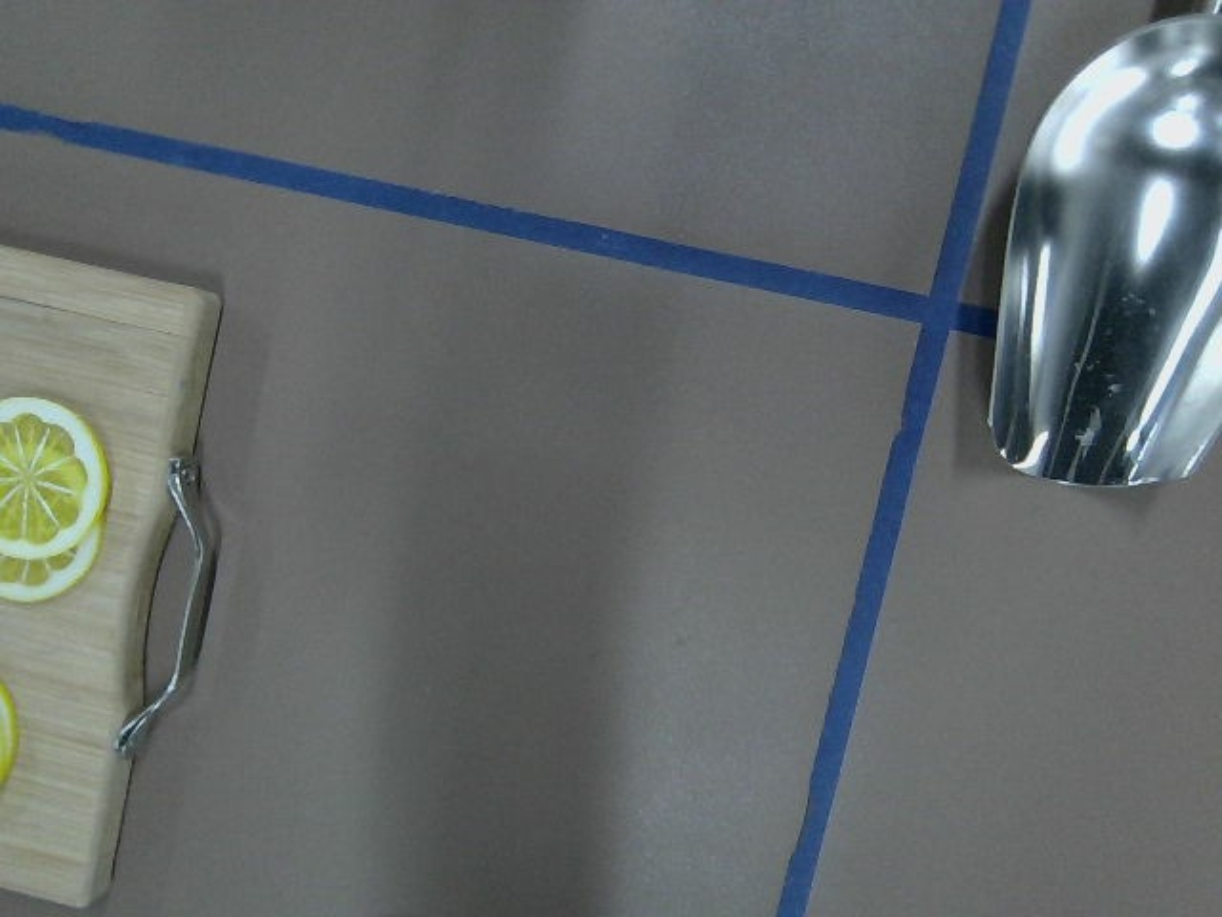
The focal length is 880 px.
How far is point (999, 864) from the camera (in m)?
0.32
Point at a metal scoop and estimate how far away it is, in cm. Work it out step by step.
Location: (1110, 325)
Opposite edges: (1105, 54), (1105, 484)
Size in the image = 484 - 54 = 430 px
True size: about 13.7 cm
Depth = focal length * true size / size in the image = 880 * 13.7 / 430 = 28.0 cm
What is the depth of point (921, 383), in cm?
31.6
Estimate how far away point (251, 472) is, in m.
0.34
